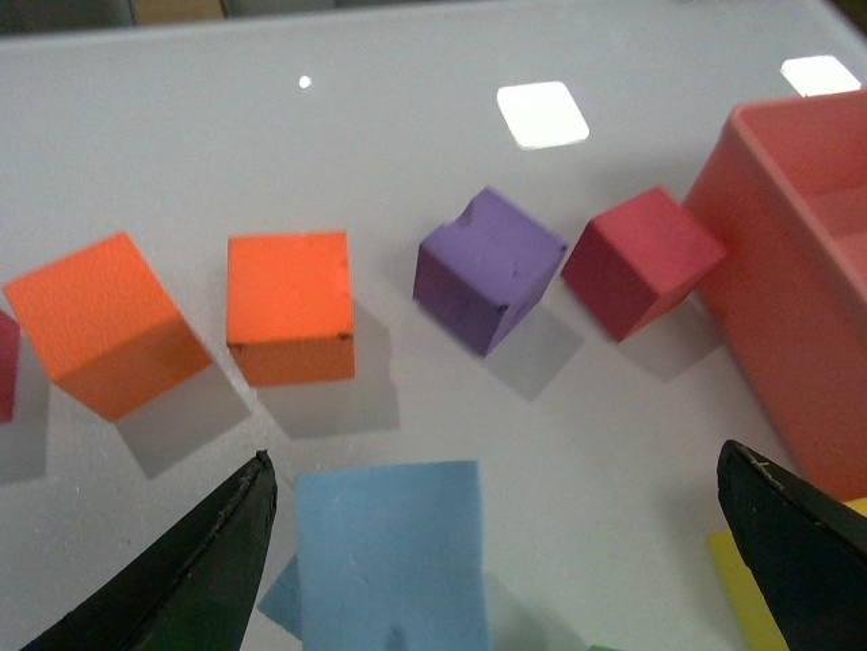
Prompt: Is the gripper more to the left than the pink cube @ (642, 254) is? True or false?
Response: true

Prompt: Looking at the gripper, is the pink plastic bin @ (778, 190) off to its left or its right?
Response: right

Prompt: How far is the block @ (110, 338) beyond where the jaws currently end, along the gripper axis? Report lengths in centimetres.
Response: 12.8 centimetres

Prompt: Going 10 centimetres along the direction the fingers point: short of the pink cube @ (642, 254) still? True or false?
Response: true

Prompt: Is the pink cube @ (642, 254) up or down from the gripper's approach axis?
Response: down

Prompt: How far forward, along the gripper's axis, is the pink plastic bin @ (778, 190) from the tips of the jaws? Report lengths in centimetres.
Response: 19.9 centimetres

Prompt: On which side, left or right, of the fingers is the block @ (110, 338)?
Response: left

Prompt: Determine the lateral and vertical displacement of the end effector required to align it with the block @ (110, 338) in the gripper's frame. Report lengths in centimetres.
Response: left 15.2 centimetres, down 5.1 centimetres

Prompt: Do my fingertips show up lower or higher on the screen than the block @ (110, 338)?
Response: lower

